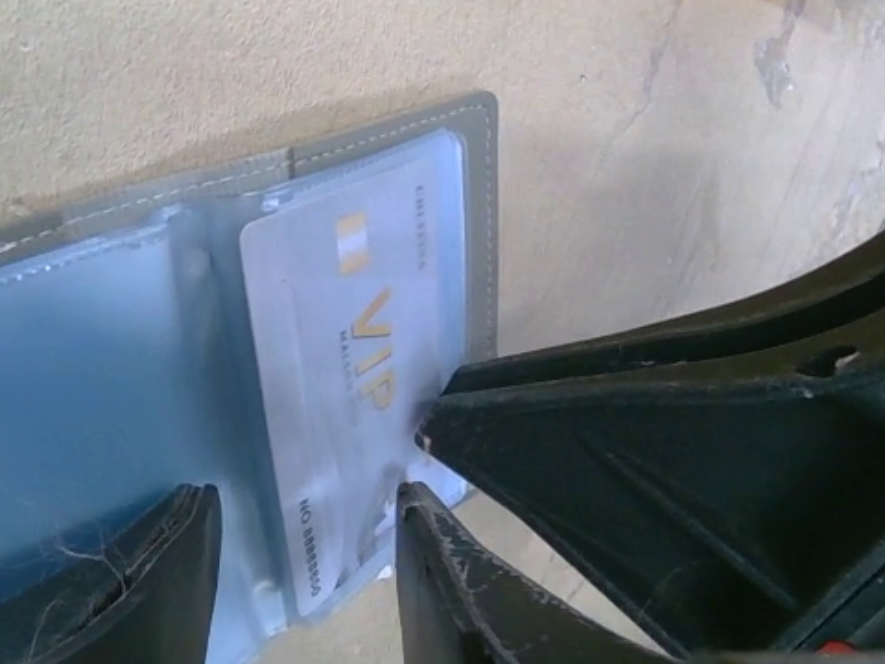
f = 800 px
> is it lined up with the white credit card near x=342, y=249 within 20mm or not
no
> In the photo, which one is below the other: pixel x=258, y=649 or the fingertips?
pixel x=258, y=649
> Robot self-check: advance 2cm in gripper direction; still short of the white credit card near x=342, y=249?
yes
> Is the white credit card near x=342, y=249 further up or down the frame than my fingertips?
up
